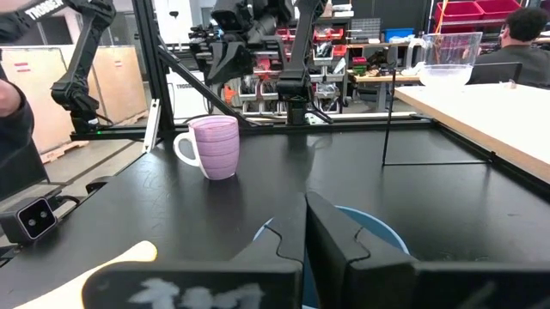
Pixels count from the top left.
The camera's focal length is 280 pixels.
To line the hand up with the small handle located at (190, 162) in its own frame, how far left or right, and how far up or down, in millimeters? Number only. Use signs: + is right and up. -174, -141
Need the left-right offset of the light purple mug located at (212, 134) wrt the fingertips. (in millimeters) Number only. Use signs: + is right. -121
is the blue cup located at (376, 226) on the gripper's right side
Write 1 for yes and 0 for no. 1
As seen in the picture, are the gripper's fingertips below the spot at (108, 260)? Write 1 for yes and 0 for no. 0
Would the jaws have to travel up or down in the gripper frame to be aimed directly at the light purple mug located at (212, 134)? down
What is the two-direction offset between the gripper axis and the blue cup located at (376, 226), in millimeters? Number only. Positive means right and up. 50, -44
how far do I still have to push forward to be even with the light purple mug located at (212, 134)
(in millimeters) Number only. 364
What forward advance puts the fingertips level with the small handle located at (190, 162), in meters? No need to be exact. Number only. 0.39
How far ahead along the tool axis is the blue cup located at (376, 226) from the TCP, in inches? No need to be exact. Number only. 2
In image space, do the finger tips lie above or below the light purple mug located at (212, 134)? below
